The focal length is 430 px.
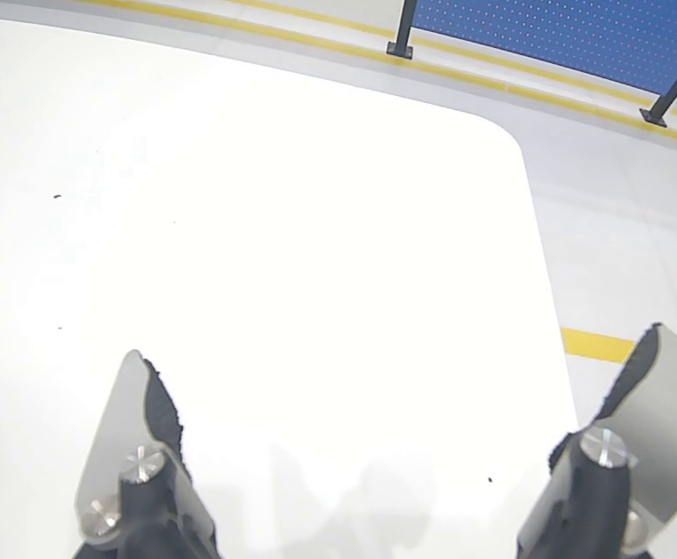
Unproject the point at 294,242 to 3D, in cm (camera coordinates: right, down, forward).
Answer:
(-3.0, -2.5, 30.2)

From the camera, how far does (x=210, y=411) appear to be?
0.22 metres

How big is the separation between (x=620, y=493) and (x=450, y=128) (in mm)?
410

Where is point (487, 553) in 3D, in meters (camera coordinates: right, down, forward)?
(0.072, 0.132, 0.186)

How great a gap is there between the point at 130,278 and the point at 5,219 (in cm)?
9.5

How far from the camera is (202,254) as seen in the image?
0.933 feet

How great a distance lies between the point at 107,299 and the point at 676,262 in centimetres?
194.4

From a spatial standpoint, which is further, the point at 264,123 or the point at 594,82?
the point at 594,82

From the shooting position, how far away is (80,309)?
0.810 ft

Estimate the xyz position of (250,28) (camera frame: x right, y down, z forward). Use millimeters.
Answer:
(-423, -1213, 2222)

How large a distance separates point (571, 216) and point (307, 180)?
5.293 ft

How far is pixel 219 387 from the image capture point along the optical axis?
0.744ft

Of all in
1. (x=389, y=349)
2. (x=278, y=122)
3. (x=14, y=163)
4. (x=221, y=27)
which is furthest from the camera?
(x=221, y=27)

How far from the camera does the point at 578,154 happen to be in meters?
1.96

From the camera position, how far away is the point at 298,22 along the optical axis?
2.31 meters

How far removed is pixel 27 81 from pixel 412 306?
0.37 metres

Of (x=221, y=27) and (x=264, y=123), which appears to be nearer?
(x=264, y=123)

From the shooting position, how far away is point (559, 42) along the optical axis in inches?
86.45

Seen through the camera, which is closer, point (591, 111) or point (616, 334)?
point (616, 334)

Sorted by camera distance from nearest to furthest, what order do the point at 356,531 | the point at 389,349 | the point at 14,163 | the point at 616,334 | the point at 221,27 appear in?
the point at 356,531 < the point at 389,349 < the point at 14,163 < the point at 616,334 < the point at 221,27

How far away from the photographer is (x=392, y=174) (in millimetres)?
366

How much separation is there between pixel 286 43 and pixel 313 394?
2312mm

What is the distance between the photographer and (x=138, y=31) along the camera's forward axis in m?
2.09
